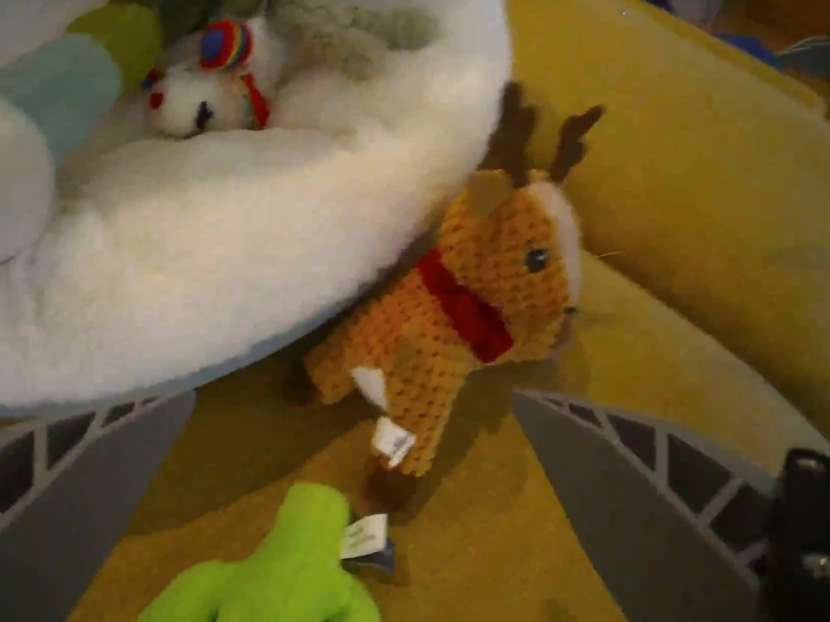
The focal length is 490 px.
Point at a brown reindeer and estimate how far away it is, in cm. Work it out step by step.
Pixel: (461, 315)
Opposite edges: (377, 423), (583, 145)
Apparent size = sqrt((583 - 377)**2 + (423 - 145)**2) = 346 px
Real size ~ 16.6 cm
Depth = focal length * real size / apparent size = 490 * 16.6 / 346 = 23.5 cm
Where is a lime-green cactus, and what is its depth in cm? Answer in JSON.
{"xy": [266, 618], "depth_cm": 17.0}
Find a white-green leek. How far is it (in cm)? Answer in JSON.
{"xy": [15, 126], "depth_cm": 16.0}
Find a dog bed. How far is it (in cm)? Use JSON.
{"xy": [195, 305], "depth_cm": 18.1}
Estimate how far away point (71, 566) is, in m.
0.070
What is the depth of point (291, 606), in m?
0.173
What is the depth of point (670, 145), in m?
0.449
